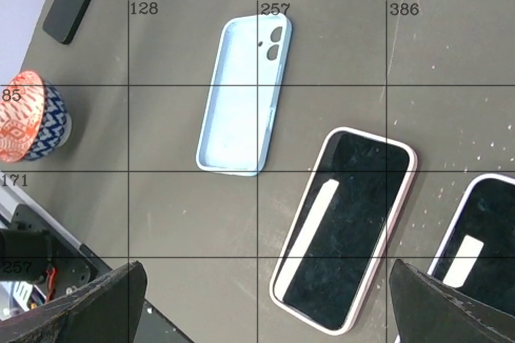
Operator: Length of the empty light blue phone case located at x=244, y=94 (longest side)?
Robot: Roughly 156 millimetres.
